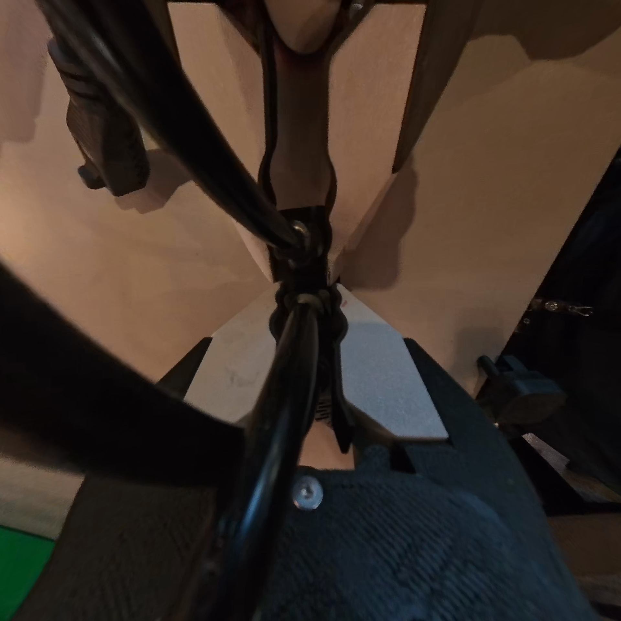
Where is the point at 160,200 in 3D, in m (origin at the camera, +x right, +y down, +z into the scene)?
(-0.096, -0.070, 0.167)

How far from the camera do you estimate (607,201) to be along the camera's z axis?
0.256 meters

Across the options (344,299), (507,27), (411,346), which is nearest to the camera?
(411,346)

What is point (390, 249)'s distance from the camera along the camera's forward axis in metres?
0.176

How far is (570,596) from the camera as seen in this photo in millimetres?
41

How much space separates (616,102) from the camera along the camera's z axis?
0.158m

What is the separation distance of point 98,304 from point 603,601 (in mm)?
2175

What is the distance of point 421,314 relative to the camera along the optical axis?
18.6 centimetres

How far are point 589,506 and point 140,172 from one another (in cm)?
56.6

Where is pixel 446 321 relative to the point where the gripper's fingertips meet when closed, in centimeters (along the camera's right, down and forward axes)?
(9.8, 2.2, 3.4)

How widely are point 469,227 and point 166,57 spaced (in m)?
0.188

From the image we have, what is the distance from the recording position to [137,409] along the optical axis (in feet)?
0.113

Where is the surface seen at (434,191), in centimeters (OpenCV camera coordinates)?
(8.0, -7.6, 16.8)

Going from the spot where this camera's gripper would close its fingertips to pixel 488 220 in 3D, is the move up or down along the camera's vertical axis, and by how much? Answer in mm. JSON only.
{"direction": "up", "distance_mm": 45}

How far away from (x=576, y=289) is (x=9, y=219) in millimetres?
452

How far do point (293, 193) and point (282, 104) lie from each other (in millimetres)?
49

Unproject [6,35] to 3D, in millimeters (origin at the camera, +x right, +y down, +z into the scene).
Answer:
(-170, -154, 146)

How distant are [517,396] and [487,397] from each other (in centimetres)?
1.9

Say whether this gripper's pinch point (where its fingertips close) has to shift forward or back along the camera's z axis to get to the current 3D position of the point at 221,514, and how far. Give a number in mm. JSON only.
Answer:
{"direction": "back", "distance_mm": 106}

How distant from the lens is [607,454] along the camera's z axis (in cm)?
23.1

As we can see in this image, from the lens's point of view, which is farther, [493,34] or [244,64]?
[493,34]

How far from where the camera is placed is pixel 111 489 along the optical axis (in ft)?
0.176

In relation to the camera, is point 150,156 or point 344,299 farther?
point 150,156

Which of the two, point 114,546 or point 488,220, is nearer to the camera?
point 114,546

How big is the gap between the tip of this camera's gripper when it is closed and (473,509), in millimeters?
120

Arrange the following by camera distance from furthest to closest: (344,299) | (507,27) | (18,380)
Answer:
1. (507,27)
2. (344,299)
3. (18,380)

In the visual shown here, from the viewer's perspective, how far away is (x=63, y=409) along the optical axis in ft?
0.090
